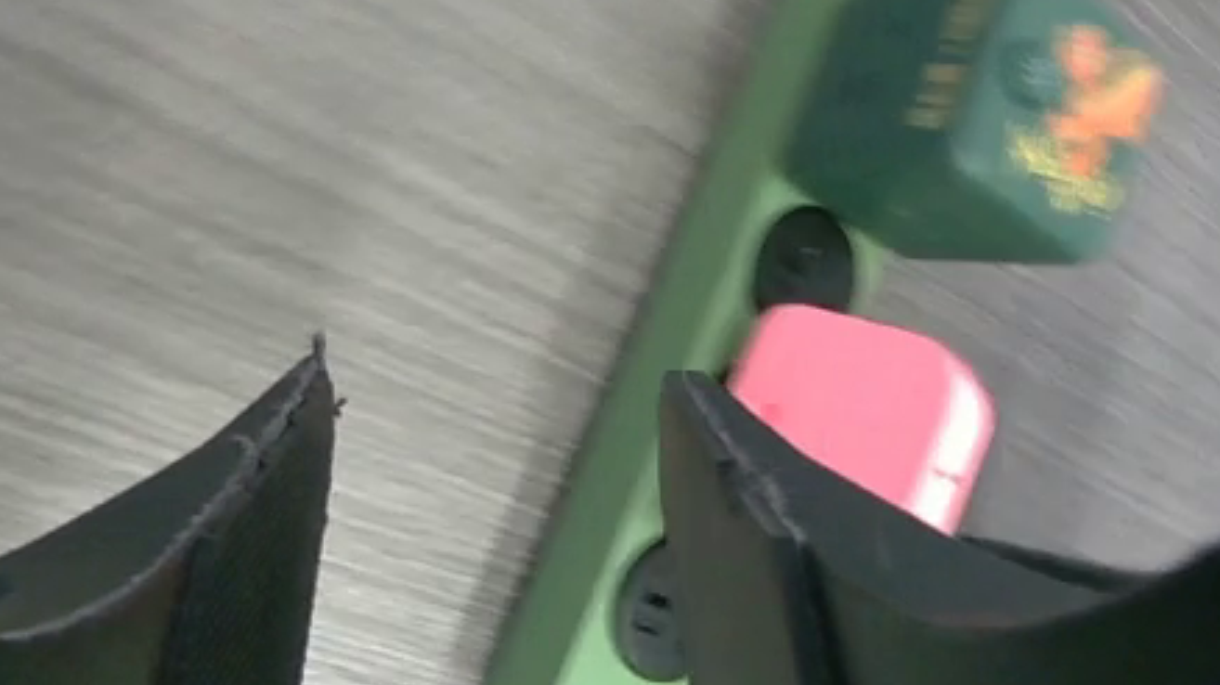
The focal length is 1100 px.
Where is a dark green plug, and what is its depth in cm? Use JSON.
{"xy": [981, 107], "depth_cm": 23.0}
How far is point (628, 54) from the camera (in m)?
0.293
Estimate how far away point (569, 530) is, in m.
0.275
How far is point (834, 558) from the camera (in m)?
0.081
